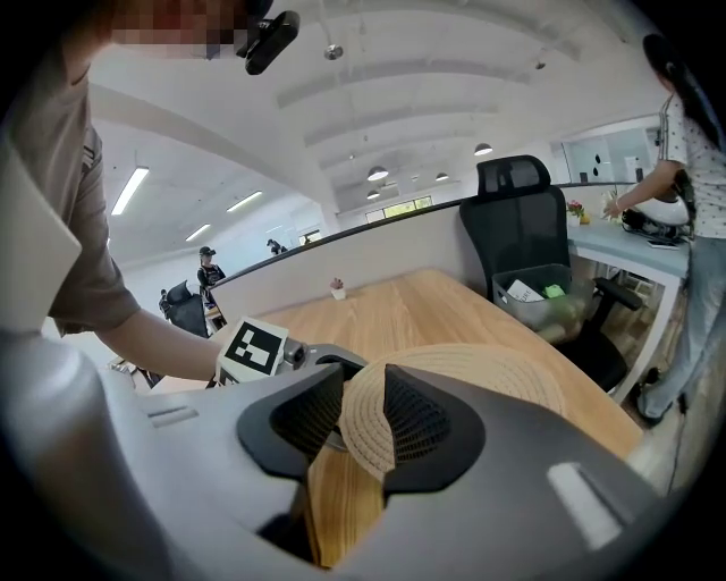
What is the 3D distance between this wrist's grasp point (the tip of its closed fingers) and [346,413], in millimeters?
104

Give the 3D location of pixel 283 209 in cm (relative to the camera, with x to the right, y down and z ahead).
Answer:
(-256.0, -251.5, 507.2)

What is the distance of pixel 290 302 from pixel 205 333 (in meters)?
1.141

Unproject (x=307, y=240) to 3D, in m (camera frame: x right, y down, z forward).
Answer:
(-1.762, -1.528, 5.435)

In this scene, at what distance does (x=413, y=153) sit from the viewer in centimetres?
505.5

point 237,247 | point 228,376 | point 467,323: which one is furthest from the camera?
point 237,247

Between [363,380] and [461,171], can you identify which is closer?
[363,380]

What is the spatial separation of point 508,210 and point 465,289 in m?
0.486

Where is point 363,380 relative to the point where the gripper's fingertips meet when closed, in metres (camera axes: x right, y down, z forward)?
(0.010, 0.065, 0.092)

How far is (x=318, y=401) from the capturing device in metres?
0.075

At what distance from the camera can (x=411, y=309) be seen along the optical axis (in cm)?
48.6

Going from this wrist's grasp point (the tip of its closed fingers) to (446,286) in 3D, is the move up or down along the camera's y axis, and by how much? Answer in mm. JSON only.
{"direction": "up", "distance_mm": 52}

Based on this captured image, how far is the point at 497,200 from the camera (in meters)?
0.591

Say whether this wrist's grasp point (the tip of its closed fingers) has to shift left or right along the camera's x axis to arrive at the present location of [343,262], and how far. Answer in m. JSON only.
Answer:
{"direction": "left", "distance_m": 0.079}

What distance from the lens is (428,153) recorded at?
5.119 m

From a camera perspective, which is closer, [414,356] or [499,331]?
[414,356]

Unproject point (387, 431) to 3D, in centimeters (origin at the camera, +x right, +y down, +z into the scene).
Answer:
(2.5, 14.2, 13.7)

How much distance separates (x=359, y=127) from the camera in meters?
3.418

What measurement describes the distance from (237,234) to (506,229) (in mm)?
7080

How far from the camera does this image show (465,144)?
180.90 inches

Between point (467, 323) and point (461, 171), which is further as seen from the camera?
point (461, 171)

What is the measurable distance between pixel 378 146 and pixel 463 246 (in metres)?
5.562

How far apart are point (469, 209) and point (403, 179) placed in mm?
6486

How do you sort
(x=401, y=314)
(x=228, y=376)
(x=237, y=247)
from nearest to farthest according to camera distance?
(x=228, y=376) < (x=401, y=314) < (x=237, y=247)

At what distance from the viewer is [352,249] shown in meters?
0.776

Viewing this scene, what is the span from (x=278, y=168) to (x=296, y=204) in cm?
323.3

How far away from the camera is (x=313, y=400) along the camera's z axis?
7.3 cm
